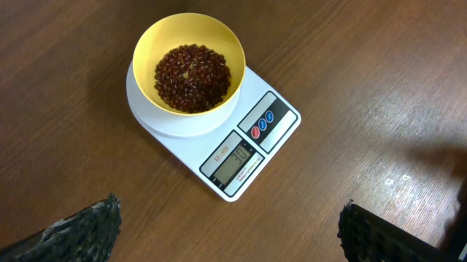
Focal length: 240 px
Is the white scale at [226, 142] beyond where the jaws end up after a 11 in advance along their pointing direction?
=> No
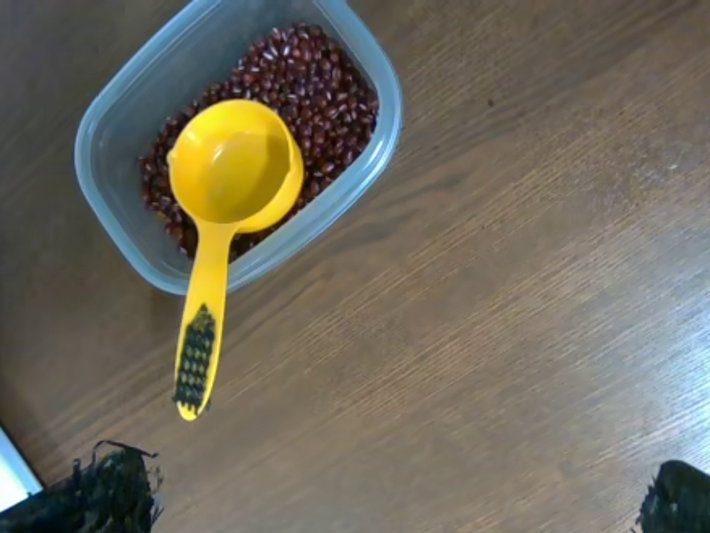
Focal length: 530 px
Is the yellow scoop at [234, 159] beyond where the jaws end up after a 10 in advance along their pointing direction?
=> No
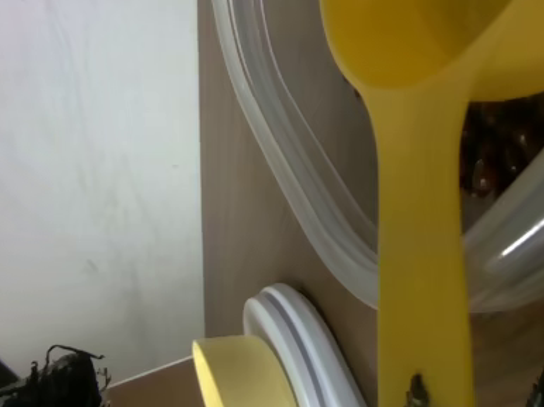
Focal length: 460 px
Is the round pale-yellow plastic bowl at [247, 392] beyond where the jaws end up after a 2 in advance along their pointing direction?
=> Yes
